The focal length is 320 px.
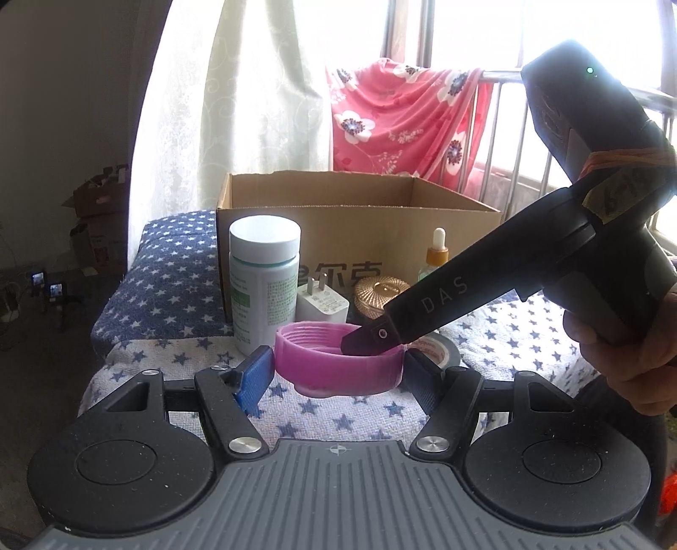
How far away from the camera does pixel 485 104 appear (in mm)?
1102

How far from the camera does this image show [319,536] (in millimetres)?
37

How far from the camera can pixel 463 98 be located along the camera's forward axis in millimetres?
1128

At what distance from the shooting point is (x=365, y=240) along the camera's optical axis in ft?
0.897

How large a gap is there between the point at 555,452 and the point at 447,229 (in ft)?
0.871

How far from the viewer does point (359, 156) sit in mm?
1467

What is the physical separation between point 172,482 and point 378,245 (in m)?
0.253

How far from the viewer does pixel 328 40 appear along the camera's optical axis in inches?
59.52

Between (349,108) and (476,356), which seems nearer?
(476,356)

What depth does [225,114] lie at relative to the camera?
83.5cm

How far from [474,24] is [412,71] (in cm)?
46.8

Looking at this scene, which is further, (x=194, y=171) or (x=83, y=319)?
(x=83, y=319)

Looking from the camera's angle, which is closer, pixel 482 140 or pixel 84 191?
pixel 84 191

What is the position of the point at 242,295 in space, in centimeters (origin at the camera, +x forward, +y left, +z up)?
(20.8, 6.7, -1.3)

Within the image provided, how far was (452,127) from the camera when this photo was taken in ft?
3.980

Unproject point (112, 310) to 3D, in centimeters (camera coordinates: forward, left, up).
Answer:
(28.4, 25.3, -3.8)

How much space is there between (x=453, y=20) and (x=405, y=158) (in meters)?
0.963
